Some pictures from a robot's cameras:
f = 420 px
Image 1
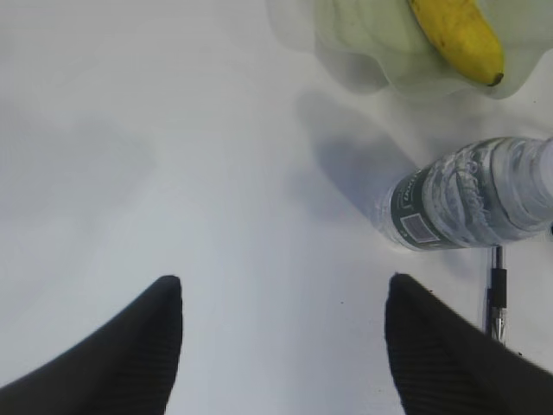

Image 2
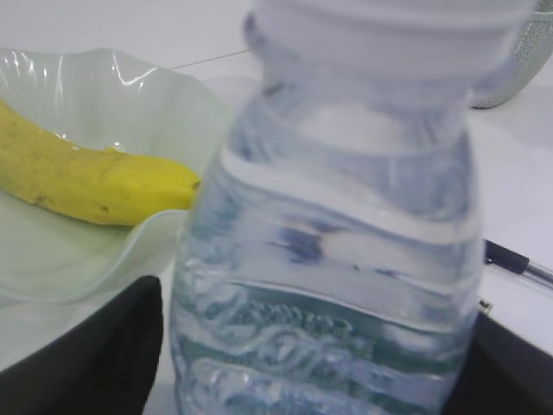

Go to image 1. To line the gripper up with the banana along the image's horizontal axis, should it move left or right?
right
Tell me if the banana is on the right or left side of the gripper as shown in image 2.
left
